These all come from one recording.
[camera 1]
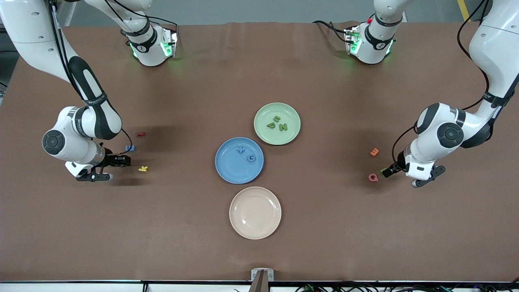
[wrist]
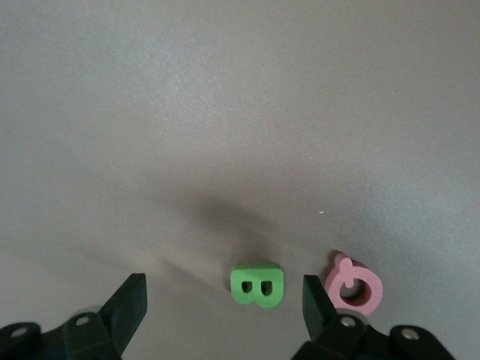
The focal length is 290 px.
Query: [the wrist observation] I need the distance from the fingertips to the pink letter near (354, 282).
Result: 80 millimeters
